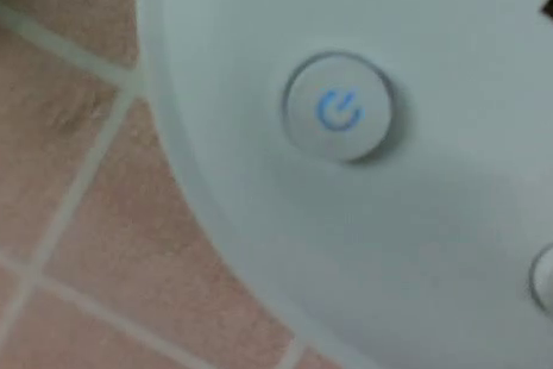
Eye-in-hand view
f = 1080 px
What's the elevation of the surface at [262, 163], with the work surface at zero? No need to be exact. Around 3cm.
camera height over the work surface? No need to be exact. Around 19cm.
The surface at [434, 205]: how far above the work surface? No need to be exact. Around 3cm.
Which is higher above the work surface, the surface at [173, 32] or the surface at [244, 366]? The surface at [173, 32].
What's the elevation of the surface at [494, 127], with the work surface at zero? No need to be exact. Around 3cm.
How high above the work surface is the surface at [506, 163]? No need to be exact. Around 3cm.
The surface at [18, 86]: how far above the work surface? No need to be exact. Around 0cm.
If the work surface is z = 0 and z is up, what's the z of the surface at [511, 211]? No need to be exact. Around 3cm.
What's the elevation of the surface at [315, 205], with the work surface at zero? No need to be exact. Around 3cm.
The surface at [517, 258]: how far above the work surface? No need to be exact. Around 3cm.
